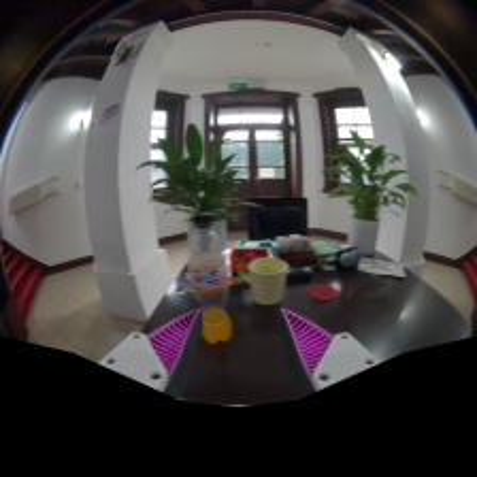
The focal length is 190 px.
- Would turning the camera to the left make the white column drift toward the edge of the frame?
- no
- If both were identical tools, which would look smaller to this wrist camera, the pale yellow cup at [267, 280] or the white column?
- the white column
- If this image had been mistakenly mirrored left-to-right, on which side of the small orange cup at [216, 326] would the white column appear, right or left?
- right
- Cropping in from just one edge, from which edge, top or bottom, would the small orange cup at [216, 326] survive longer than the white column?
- top
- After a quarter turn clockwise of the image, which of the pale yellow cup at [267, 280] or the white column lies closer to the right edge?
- the white column
